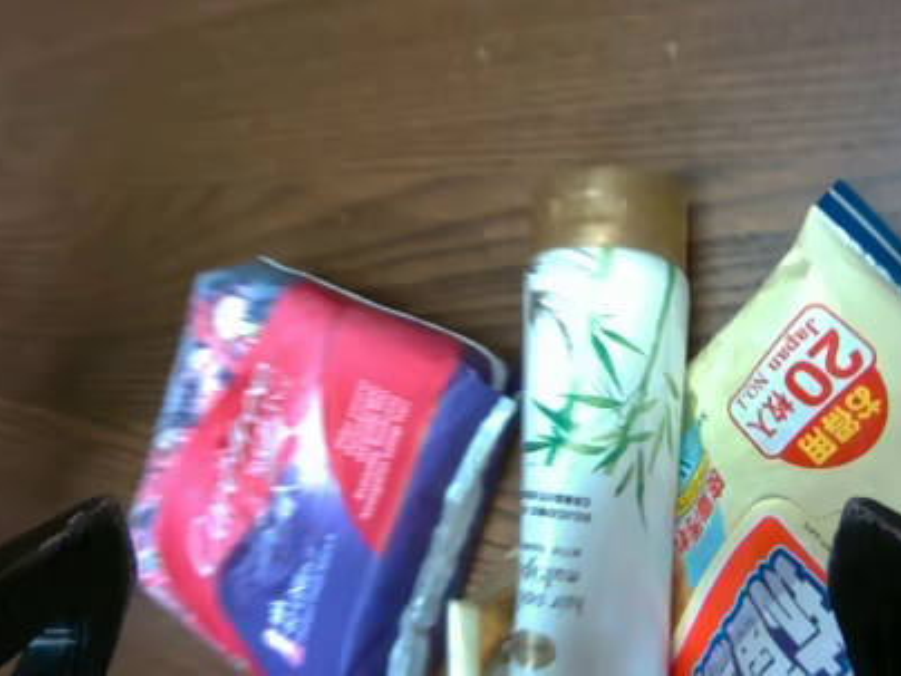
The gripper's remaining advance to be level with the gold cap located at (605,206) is 12.1 cm.
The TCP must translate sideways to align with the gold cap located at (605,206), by 3.5 cm right.
